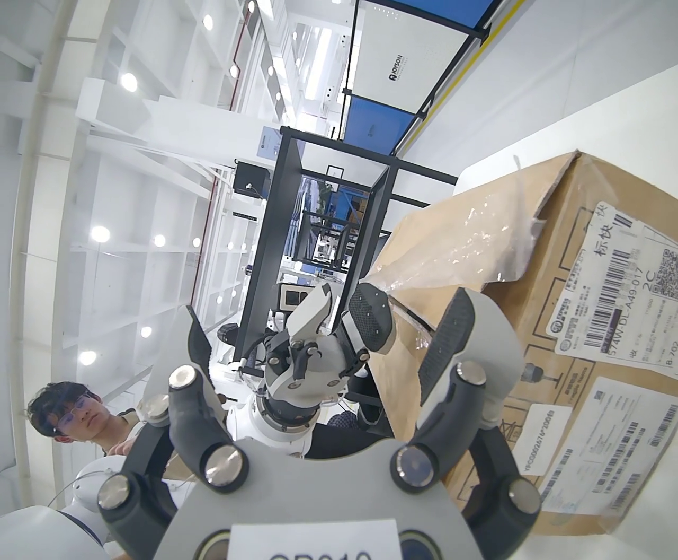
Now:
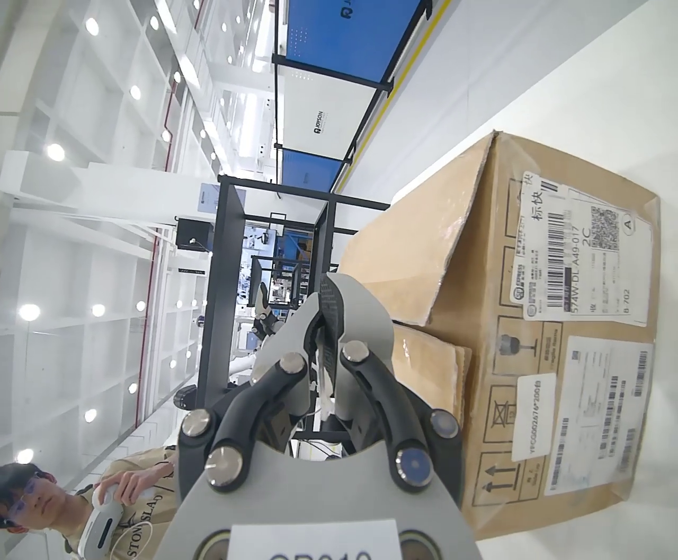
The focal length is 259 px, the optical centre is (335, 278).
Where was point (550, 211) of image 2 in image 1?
[616, 248]
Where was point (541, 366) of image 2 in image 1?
[559, 398]
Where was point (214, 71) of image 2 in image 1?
[290, 2]
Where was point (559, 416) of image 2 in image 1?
[564, 446]
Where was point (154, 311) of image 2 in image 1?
[208, 249]
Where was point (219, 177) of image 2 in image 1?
[282, 127]
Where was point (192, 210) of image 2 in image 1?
[251, 154]
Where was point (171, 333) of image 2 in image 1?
[222, 267]
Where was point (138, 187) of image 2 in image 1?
[203, 124]
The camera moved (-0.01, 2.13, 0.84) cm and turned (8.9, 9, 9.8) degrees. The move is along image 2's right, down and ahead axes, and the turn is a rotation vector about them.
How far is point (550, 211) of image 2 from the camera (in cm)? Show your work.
Match in image 1: (616, 248)
Lens distortion: too large to triangulate
Estimated depth ≈ 14.6 cm
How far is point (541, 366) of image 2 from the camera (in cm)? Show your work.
Match in image 1: (559, 398)
Lens distortion: too large to triangulate
Estimated depth ≈ 14.8 cm
